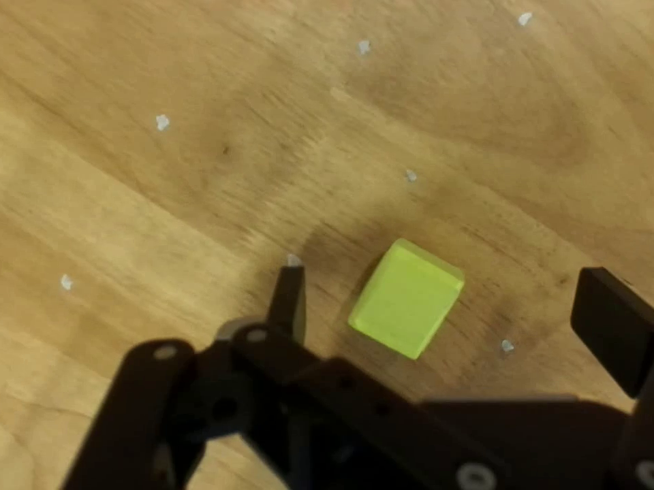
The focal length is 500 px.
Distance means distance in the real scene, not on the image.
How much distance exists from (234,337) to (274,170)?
3.74 inches

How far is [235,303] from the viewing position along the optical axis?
0.205m

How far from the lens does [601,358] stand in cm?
14.0

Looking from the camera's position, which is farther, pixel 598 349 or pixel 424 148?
pixel 424 148

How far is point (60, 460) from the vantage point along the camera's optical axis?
22.4 centimetres

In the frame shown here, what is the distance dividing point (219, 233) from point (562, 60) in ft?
0.476

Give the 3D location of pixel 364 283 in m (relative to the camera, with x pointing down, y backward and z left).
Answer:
(0.015, -0.199, -0.015)

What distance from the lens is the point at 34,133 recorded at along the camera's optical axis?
199 mm

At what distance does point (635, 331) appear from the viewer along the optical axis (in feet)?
0.406

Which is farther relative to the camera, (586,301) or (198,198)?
(198,198)

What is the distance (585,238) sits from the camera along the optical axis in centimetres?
19.0

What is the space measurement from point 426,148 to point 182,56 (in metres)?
0.097

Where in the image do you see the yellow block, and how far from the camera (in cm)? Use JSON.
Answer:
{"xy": [407, 300], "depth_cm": 17.8}

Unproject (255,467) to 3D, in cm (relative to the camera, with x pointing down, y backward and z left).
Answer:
(9.6, -21.8, 3.1)

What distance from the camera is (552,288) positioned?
194mm

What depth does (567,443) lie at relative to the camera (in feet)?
0.269

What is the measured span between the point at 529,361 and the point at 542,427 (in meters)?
0.124

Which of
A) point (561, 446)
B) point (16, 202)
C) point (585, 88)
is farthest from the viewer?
point (16, 202)
